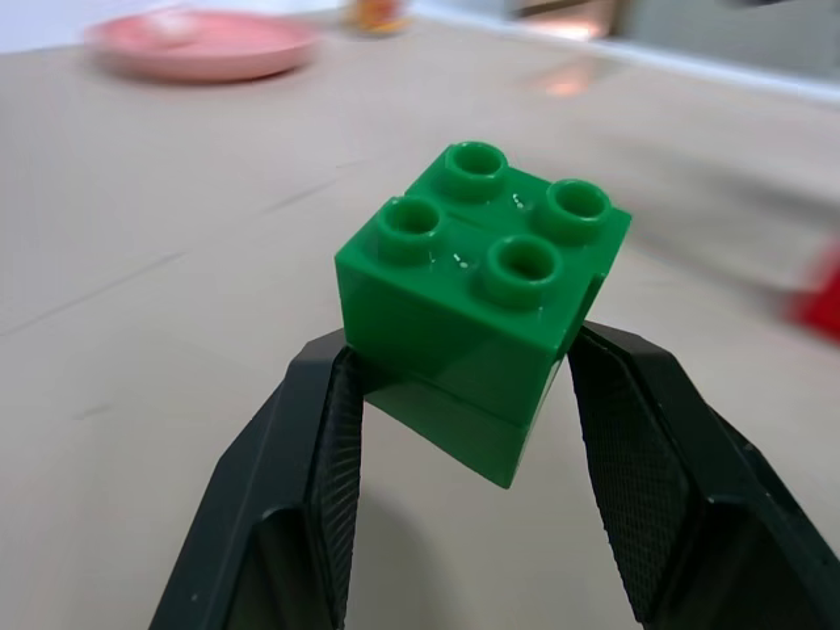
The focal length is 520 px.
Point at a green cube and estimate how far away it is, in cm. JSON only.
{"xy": [470, 278], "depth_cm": 7.5}
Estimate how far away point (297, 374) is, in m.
0.08
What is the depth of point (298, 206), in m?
0.27
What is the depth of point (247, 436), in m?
0.07
